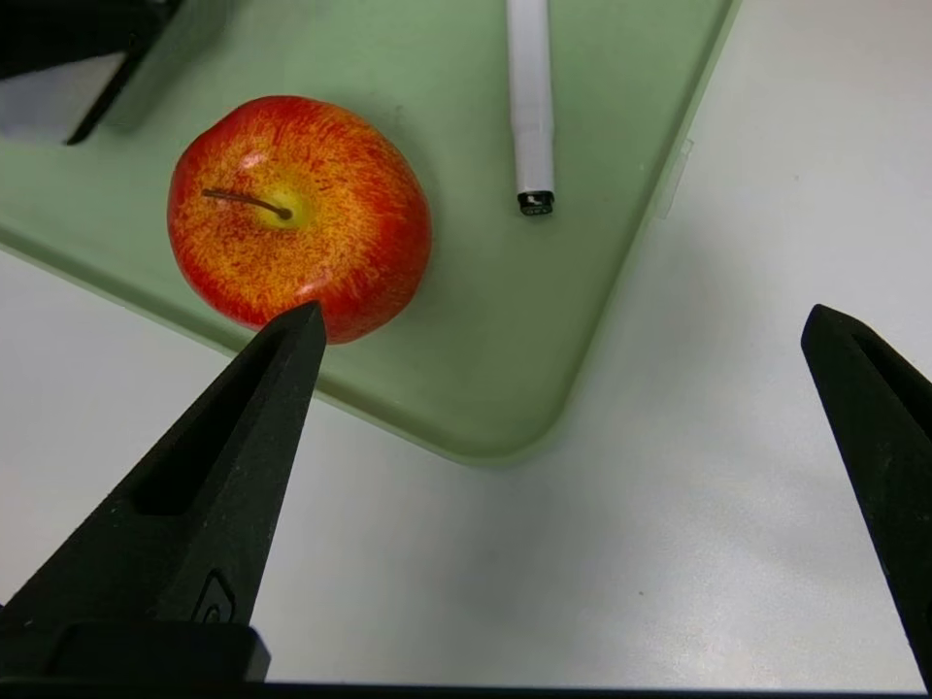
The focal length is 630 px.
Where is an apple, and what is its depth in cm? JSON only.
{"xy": [296, 215], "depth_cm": 18.6}
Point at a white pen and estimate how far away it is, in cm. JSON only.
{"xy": [525, 45], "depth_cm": 22.7}
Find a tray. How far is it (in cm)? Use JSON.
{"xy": [460, 375], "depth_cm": 23.9}
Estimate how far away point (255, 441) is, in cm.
8.7
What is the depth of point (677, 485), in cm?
22.4
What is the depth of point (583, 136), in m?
0.235
